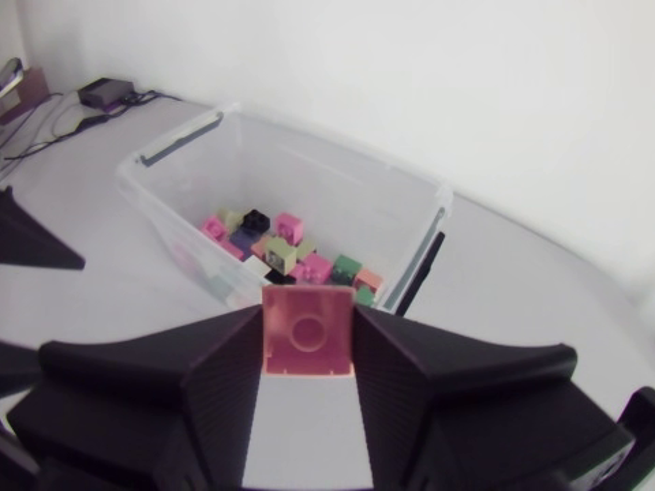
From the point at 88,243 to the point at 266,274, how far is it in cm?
31.8

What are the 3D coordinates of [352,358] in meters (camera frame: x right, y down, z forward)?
(0.009, 0.039, 0.102)

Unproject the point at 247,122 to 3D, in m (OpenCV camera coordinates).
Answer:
(-0.096, -0.149, 0.346)

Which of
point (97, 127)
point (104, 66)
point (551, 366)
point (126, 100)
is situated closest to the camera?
point (551, 366)

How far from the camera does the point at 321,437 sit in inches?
10.88

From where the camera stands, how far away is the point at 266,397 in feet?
0.98

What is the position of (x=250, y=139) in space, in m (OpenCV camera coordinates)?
(-0.095, -0.131, 0.360)

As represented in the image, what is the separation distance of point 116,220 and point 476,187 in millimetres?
645

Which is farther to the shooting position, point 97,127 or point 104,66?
point 104,66

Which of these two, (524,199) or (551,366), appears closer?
(551,366)

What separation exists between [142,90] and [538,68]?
3.452 ft

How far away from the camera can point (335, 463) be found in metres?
0.26

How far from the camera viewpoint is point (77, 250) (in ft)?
1.25

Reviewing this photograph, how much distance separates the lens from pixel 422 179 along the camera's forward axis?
0.28 meters

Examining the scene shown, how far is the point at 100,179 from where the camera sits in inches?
19.46

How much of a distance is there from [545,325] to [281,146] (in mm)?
452

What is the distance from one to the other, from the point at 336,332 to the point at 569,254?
24.04 inches

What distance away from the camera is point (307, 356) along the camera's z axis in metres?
0.10

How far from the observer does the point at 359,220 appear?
1.142 feet

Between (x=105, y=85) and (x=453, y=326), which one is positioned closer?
(x=453, y=326)

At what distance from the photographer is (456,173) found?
1.754 feet

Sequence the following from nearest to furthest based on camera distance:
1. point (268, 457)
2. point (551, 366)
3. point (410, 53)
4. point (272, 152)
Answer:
1. point (551, 366)
2. point (268, 457)
3. point (272, 152)
4. point (410, 53)

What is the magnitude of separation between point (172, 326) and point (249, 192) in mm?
210
